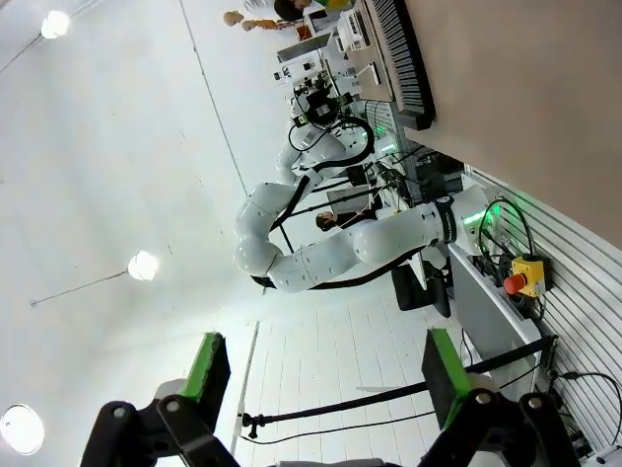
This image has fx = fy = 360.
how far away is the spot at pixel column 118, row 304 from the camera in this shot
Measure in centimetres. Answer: 546.1 centimetres.
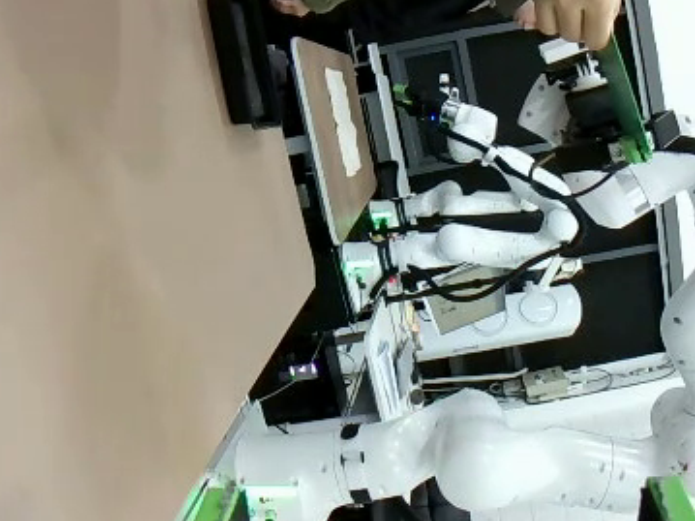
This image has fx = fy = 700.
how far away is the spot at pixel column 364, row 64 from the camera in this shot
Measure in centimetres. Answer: 453.9 centimetres.
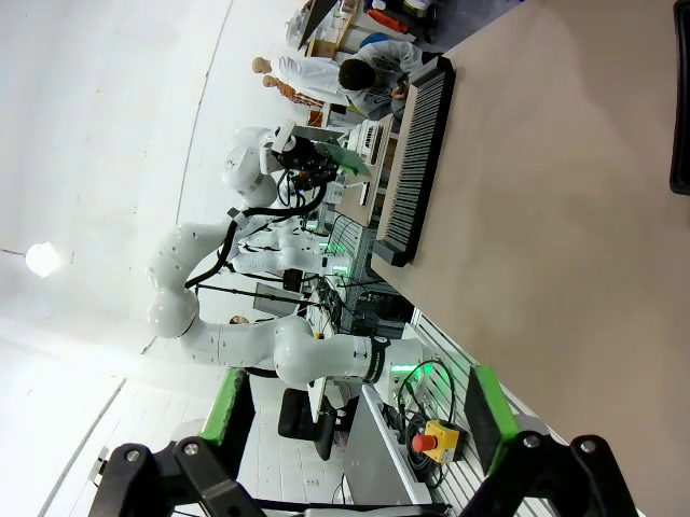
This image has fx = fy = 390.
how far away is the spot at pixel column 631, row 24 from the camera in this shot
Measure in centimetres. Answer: 29.0 centimetres.
